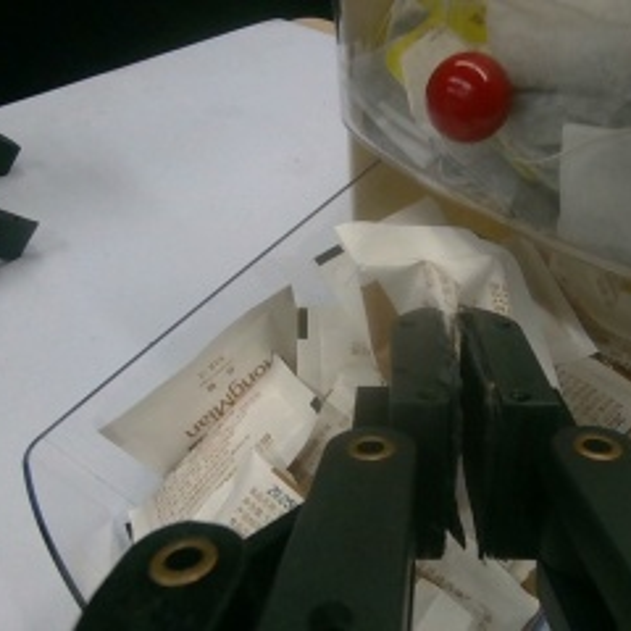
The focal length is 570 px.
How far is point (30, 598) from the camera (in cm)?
17.3
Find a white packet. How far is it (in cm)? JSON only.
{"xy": [161, 427], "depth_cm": 16.8}
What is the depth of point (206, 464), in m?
0.165
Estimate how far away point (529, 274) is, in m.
0.188
